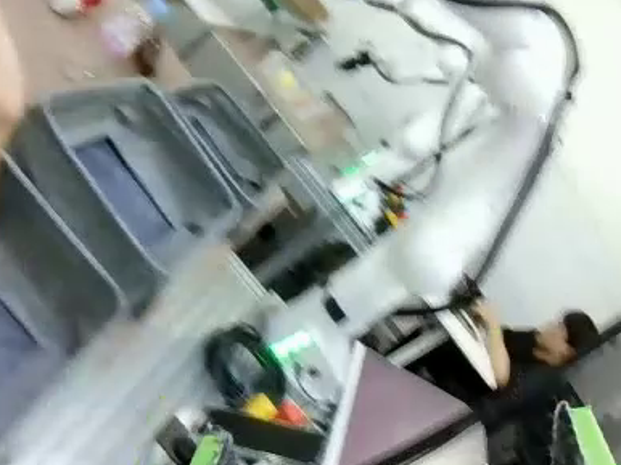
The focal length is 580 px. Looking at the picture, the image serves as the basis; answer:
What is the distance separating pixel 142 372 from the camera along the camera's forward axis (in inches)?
30.19

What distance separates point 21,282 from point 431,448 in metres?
0.479

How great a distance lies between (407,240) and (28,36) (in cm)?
66.4

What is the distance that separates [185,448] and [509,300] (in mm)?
3323

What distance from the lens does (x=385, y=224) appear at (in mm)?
2310

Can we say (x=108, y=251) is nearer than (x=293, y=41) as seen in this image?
Yes

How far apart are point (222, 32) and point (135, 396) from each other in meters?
1.573

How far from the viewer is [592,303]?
3.572m

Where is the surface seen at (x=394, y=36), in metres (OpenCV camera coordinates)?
(0.502, -1.170, 3.319)

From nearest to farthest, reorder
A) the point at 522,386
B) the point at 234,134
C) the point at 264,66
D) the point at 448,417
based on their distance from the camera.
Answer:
the point at 522,386 → the point at 234,134 → the point at 448,417 → the point at 264,66

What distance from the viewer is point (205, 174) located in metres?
0.784

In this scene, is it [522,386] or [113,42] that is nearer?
[522,386]

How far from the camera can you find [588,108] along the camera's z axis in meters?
3.323

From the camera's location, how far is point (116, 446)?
0.649m

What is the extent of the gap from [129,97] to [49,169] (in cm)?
24.8

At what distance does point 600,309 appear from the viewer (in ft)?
11.699

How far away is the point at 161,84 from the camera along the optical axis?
3.398ft

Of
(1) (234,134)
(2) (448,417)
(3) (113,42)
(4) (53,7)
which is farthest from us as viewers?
(2) (448,417)

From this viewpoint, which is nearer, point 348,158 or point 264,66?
point 264,66

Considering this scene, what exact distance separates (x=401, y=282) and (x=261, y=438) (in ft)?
1.289

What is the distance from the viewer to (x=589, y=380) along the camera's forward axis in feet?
11.141

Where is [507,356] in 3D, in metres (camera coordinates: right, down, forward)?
(0.907, 0.556, 2.528)

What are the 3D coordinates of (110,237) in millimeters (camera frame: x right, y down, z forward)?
(-185, 3, 517)
